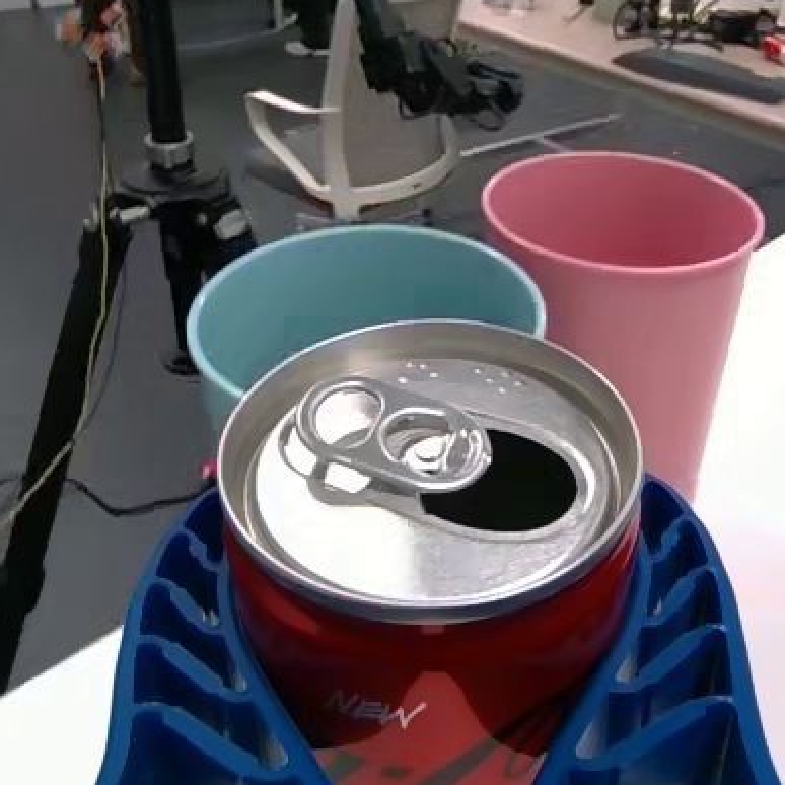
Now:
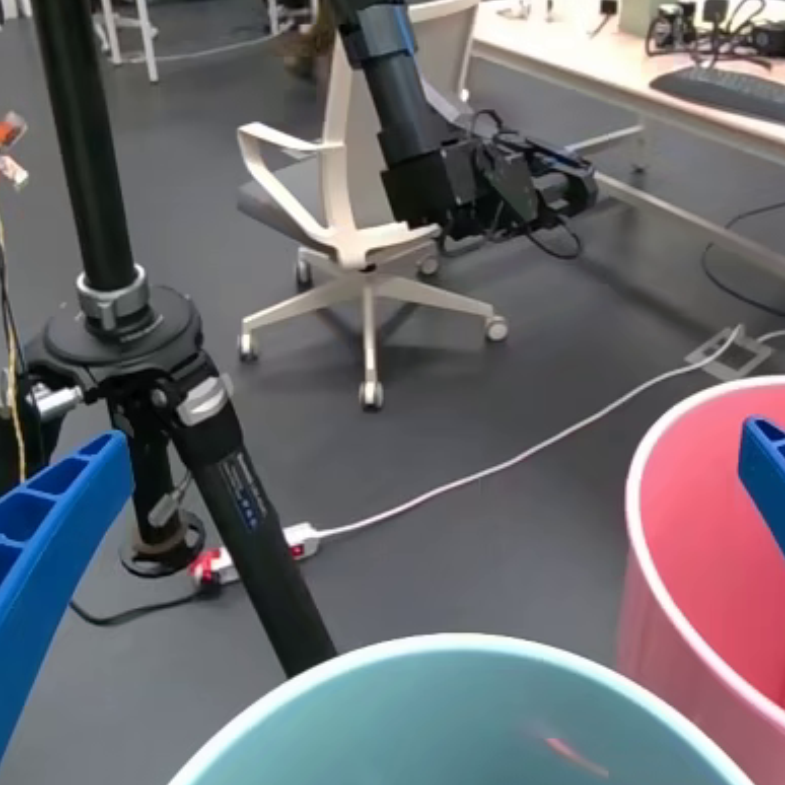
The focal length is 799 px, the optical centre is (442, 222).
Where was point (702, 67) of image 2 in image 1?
[662, 49]
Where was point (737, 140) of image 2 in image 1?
[684, 108]
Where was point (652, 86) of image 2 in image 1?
[613, 62]
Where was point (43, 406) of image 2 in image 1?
[124, 216]
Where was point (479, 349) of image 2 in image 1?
hidden
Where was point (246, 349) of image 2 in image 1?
hidden
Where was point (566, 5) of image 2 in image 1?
out of view
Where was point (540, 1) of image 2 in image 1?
out of view
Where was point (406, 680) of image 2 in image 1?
[351, 245]
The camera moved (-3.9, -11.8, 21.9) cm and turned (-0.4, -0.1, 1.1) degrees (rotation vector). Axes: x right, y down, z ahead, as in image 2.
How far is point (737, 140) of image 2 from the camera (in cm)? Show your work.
Match in image 1: (684, 108)
Lens distortion: small
Without the rotation = (684, 108) rotated by (0.4, 0.1, -1.1) degrees = (683, 98)
Parallax in x = 683 - 737 = -54 px
Pixels from centre = 683 - 442 = 241 px
Depth = (focal length * move right - pixels from centre * move ahead) / parallax = (799 * (-3.9) - 241 * 21.9) / (-54) = (-3116.1 - 5277.9) / (-54) = -8394 / (-54) = 155.4 cm
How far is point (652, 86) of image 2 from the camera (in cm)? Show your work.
Match in image 1: (613, 62)
Lens distortion: small
Without the rotation = (613, 62) rotated by (0.4, 0.1, -1.1) degrees = (612, 53)
Parallax in x = 612 - 652 = -40 px
Pixels from centre = 612 - 442 = 170 px
Depth = (focal length * move right - pixels from centre * move ahead) / parallax = (799 * (-3.9) - 170 * 21.9) / (-40) = (-3116.1 - 3723) / (-40) = -6839.1 / (-40) = 171.0 cm
